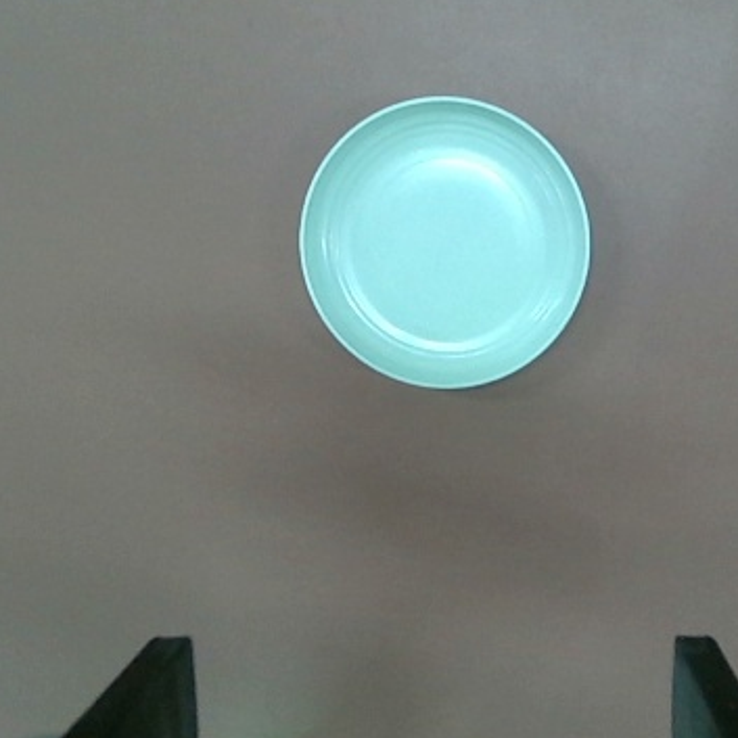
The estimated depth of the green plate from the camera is 56.9 centimeters.
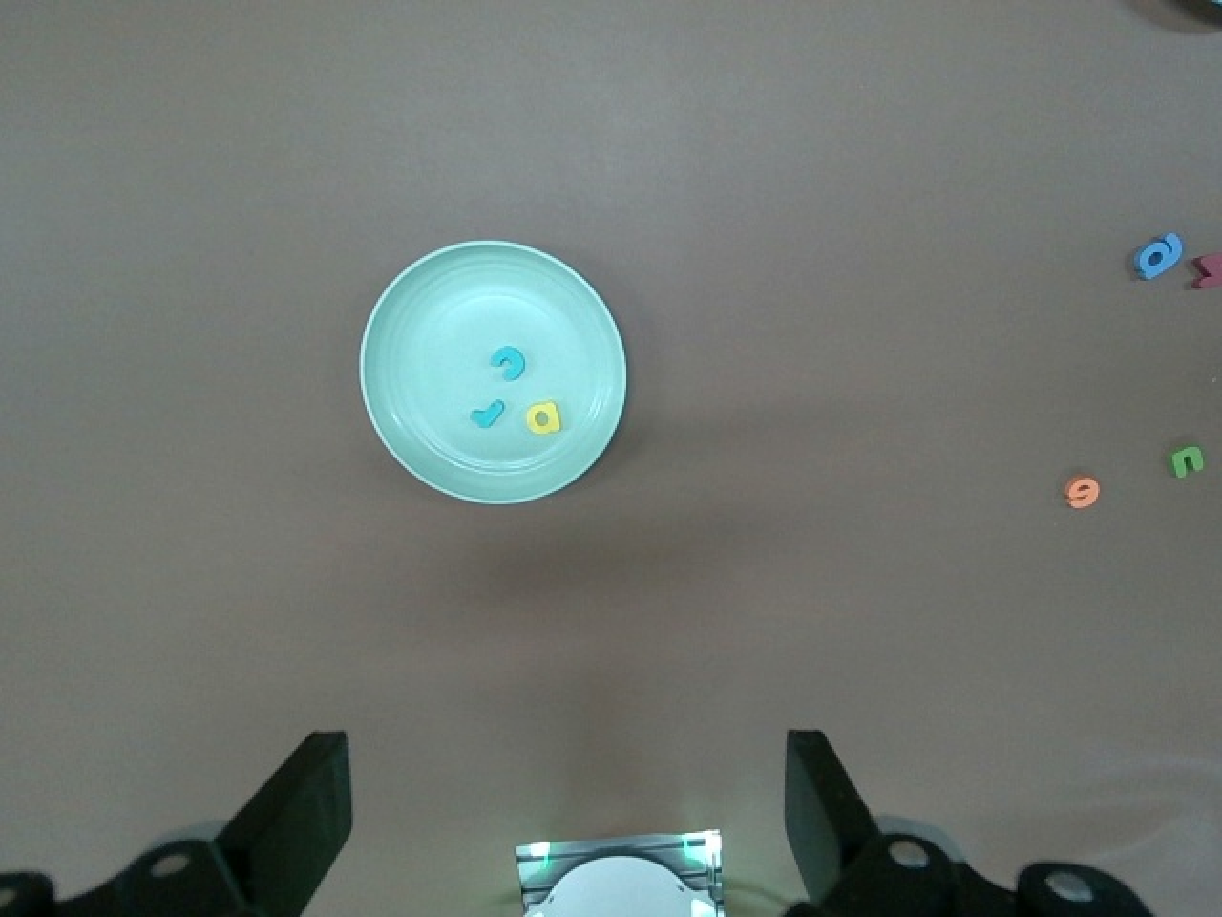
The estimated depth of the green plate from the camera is 57.0 centimeters.
